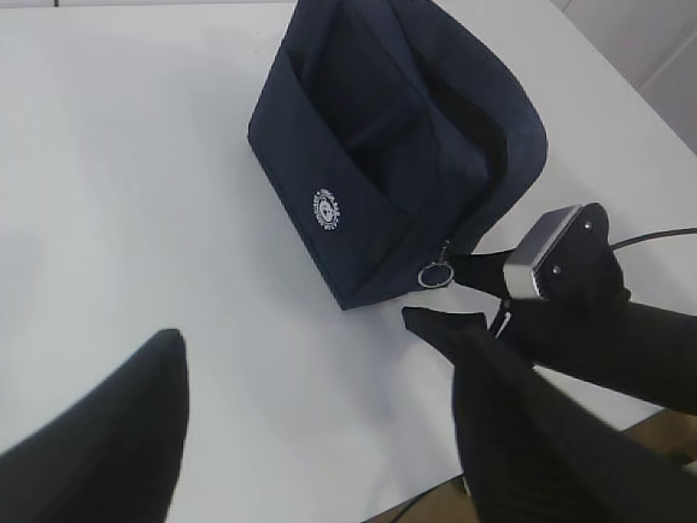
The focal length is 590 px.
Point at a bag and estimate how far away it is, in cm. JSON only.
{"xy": [398, 140], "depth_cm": 40.9}
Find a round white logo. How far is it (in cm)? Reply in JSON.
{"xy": [326, 206], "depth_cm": 48.6}
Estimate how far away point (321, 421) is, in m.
0.45
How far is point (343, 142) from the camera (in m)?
0.45
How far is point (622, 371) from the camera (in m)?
0.32
